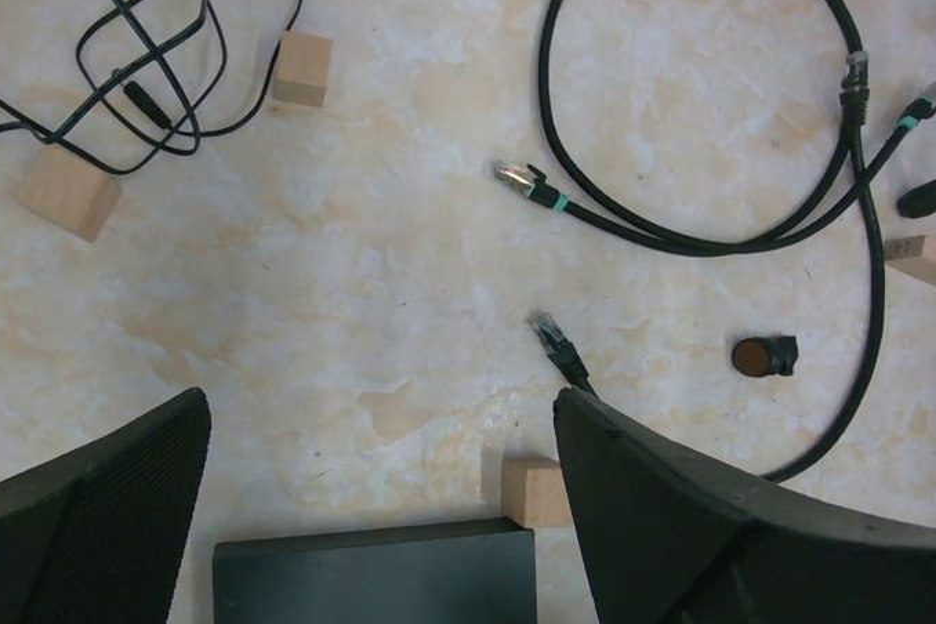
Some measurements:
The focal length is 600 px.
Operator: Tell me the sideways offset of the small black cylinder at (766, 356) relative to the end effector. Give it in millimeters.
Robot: 220mm right.
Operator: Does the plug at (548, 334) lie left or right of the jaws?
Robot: Right.
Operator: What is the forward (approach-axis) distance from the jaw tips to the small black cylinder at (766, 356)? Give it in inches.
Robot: 4.9in.
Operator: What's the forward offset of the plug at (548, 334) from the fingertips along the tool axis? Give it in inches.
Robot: 5.0in.
